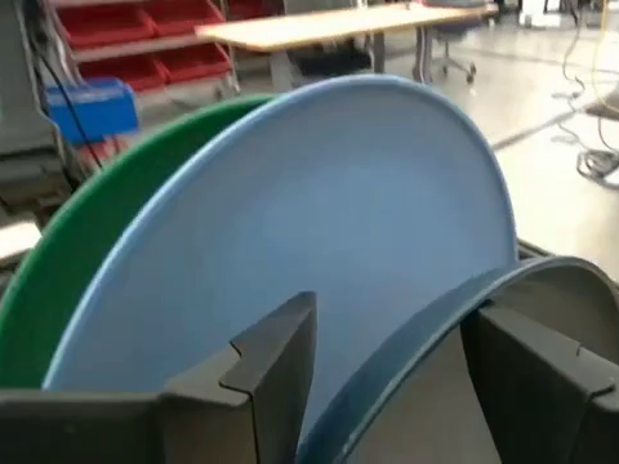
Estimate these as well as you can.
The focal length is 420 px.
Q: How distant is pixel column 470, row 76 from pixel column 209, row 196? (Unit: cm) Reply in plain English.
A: Pixel column 470, row 76 lies at a distance from pixel column 209, row 196 of about 413.0 centimetres.
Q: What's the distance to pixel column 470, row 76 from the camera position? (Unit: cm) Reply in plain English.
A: Pixel column 470, row 76 sits 368.6 centimetres from the camera.
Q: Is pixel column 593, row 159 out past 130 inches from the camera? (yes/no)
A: no
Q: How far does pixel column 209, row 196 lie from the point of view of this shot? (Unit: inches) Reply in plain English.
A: In camera coordinates, pixel column 209, row 196 has a depth of 4.6 inches.
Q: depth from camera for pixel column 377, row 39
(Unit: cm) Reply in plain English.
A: Along the camera's viewing axis, pixel column 377, row 39 is 308.4 centimetres out.
